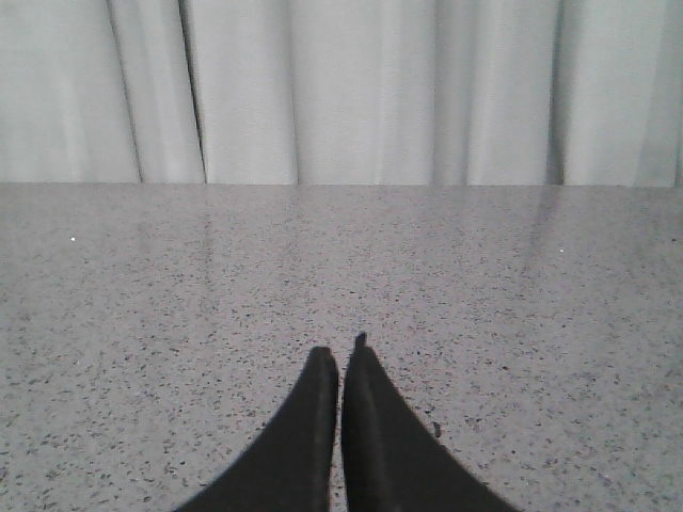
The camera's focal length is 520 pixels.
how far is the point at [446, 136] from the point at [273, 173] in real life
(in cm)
Around 20.8 cm, point to point.

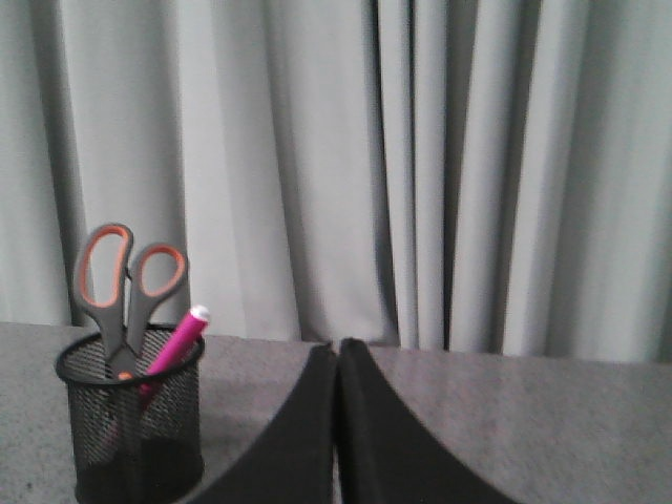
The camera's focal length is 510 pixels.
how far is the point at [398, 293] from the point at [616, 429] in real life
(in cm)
Around 24.1 cm, point to point.

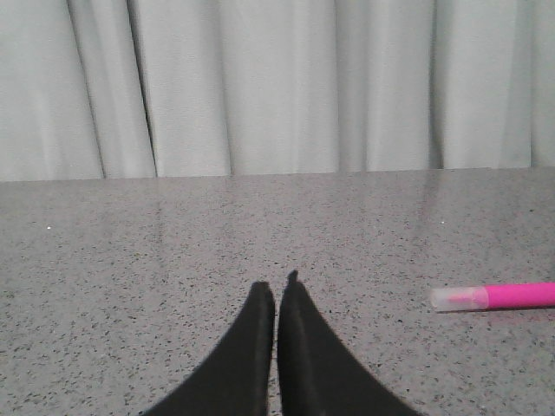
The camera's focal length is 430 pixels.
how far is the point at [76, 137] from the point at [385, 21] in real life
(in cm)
Around 44.5 cm, point to point.

